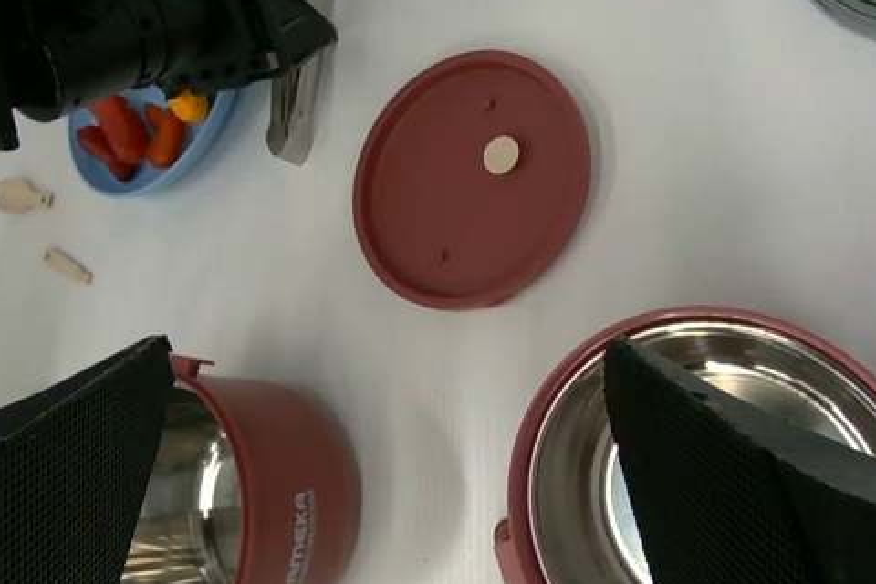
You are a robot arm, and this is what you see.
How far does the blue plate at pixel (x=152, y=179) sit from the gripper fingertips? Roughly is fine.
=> 446mm
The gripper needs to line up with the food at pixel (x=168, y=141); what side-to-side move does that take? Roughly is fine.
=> 168mm to the left
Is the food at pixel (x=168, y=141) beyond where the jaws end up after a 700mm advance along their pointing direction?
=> no
